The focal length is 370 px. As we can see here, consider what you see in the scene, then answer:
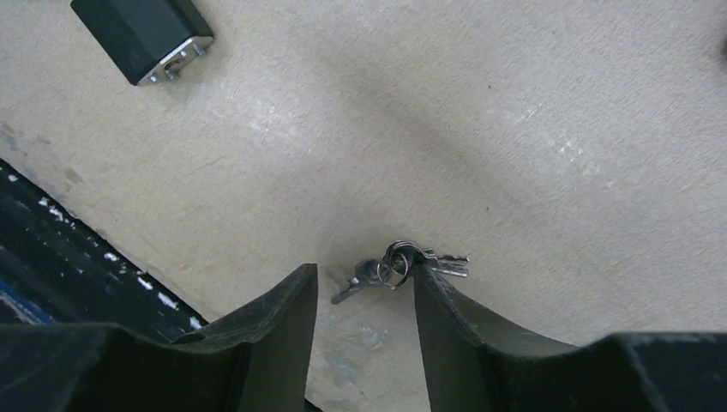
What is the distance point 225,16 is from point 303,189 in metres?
0.07

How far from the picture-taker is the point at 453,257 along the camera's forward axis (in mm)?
149

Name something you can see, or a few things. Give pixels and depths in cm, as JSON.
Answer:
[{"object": "keys", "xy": [399, 266], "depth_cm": 15.2}]

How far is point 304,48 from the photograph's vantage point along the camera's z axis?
0.14 m

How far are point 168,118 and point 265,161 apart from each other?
0.148ft

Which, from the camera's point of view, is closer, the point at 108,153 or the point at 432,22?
the point at 432,22

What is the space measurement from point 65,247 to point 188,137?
9.2 cm

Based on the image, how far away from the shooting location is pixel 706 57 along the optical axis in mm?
114

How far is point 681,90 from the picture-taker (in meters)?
0.12

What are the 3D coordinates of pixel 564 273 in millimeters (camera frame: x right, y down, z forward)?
(75, 24, 142)

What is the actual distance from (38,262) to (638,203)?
0.885 ft

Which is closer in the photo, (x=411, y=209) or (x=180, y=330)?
(x=411, y=209)

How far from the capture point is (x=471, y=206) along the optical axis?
141 mm

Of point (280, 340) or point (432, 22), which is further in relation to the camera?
point (432, 22)

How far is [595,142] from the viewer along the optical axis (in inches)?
4.98

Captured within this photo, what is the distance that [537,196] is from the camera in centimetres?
13.6

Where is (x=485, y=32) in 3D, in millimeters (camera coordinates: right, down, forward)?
(38, -59, 123)

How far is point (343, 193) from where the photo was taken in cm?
14.9
